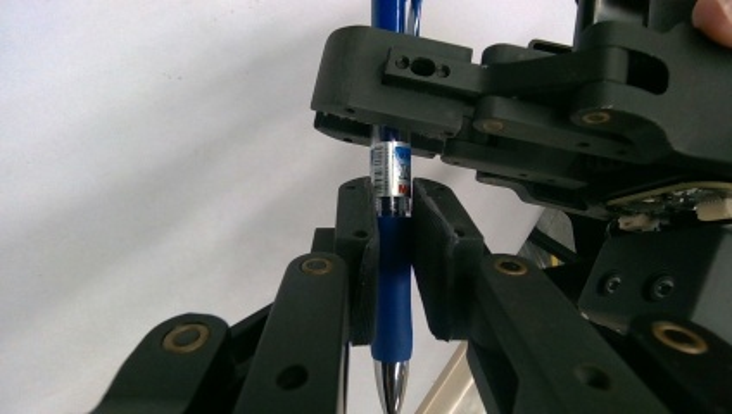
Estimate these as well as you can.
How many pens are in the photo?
One pen
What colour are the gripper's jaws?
The gripper's jaws are black.
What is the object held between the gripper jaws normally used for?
Writing
Figure out whether the surface at 123,280 or the surface at 192,18 is nearer the camera.
the surface at 123,280
Give the 3D distance separating the surface at 280,311 and the slim blue plastic gel pen at 394,285. I need it in cm. A rough figure will do.
4 cm
What's the camera depth reading for the surface at 14,138? I need it in cm. A rough figure will do.
13 cm
